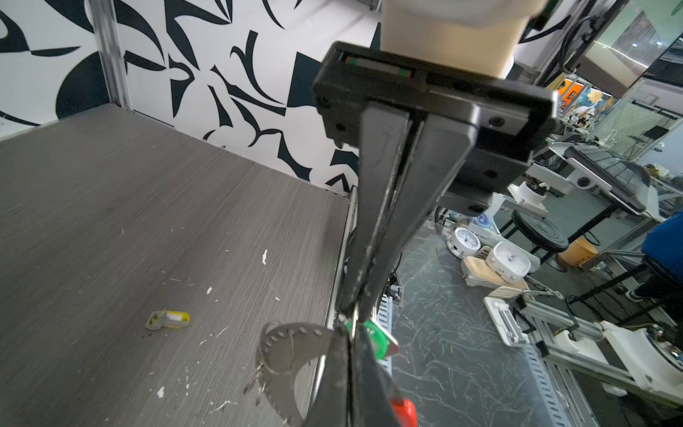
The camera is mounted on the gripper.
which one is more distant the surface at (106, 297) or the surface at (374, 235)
In this photo, of the surface at (106, 297) and the surface at (374, 235), the more distant one is the surface at (106, 297).
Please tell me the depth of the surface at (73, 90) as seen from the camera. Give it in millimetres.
The surface at (73, 90) lies at roughly 609 mm from the camera.
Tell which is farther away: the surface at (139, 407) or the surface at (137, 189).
Out of the surface at (139, 407) and the surface at (137, 189), the one further from the camera is the surface at (137, 189).
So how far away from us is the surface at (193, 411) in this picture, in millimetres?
From the lens, the surface at (193, 411) is about 322 mm away.
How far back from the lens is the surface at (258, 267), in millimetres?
Looking through the camera, the surface at (258, 267) is about 487 mm away.
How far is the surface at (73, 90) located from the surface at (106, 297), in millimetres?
The surface at (73, 90) and the surface at (106, 297) sit about 560 mm from each other.
